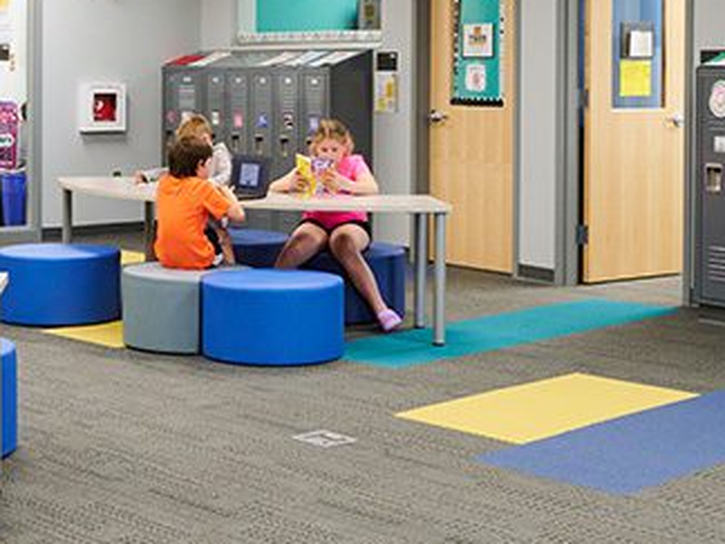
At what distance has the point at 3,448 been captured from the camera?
5318 mm

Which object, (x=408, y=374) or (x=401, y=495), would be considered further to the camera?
(x=408, y=374)

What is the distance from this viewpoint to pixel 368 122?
11.1 meters

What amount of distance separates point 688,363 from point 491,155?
3343mm

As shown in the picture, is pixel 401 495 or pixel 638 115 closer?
pixel 401 495

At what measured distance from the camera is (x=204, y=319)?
7.25 m

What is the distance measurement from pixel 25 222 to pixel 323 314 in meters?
5.46

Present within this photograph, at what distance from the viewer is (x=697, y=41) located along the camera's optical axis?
9.04 meters

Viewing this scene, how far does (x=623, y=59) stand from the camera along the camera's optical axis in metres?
9.97

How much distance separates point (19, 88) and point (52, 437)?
22.0 ft

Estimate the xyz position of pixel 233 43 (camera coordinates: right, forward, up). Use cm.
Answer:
(-107, 1251, 189)

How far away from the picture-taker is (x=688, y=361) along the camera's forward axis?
295 inches

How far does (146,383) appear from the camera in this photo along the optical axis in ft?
21.9

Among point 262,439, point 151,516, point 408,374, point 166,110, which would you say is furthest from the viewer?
point 166,110

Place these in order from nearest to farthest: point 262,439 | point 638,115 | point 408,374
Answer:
point 262,439
point 408,374
point 638,115

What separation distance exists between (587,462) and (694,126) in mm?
3709

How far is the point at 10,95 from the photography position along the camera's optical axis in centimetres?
1179

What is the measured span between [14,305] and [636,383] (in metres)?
3.31

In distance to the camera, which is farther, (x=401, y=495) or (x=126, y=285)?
(x=126, y=285)

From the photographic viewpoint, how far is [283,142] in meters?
11.1

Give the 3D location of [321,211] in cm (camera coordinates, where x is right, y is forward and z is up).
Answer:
(-22, 799, 32)

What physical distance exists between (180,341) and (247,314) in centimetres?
41

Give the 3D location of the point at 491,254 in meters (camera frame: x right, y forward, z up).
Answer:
(0.86, 10.57, 0.13)
